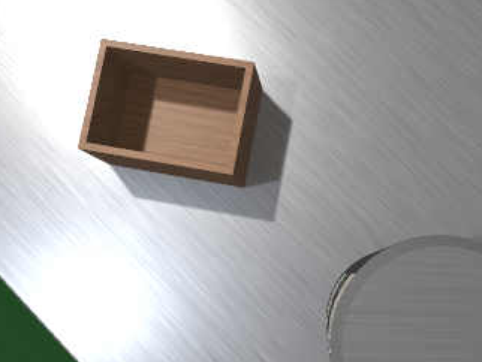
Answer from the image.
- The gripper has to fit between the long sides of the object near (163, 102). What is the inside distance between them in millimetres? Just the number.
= 49
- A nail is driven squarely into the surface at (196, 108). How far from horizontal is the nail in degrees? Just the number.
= 90
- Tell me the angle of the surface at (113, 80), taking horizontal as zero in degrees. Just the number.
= 90
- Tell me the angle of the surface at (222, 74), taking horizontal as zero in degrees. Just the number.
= 90
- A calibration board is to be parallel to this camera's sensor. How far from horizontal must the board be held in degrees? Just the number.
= 14
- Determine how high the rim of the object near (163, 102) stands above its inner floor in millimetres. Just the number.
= 34
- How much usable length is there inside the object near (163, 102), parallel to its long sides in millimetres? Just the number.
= 71
